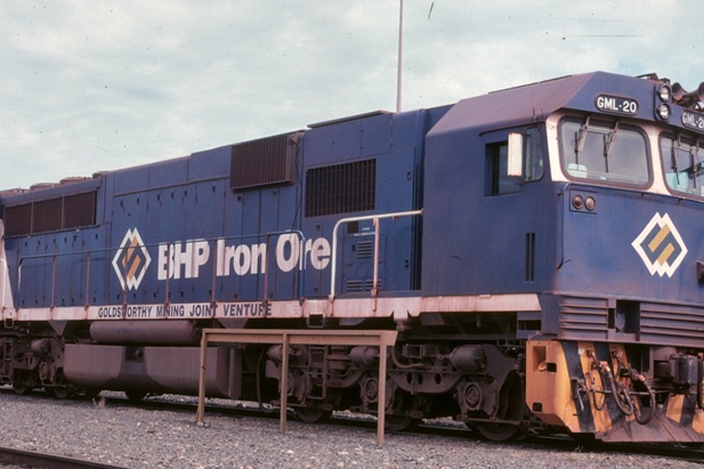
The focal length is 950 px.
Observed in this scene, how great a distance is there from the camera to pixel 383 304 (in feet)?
38.3

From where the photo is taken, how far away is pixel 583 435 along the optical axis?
10673 mm

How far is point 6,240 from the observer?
65.8 feet

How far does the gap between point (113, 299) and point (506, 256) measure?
886cm

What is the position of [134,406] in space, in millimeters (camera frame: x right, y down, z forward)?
(-3675, 2905, 15985)

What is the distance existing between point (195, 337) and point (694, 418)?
7536mm

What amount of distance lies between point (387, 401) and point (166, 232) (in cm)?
612

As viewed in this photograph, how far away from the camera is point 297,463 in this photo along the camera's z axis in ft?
28.3

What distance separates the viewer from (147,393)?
1762cm

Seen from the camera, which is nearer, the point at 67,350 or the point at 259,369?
the point at 259,369

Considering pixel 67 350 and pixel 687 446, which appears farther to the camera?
pixel 67 350

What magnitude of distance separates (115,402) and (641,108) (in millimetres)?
11153

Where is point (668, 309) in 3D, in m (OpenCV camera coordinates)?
(3.39, 0.81, 10.21)

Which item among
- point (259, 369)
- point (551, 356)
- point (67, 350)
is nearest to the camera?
point (551, 356)

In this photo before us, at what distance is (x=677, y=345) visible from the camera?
33.4 feet

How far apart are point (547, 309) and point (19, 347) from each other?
12334mm

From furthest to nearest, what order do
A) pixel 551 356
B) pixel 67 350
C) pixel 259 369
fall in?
pixel 67 350, pixel 259 369, pixel 551 356

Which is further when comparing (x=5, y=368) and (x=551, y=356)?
(x=5, y=368)

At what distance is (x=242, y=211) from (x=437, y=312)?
4.74m

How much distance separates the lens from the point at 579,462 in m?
8.90

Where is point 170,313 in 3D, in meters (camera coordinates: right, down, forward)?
(-2.90, 1.26, 15.21)

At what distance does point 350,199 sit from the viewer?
1276 cm

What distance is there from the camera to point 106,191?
17691 mm
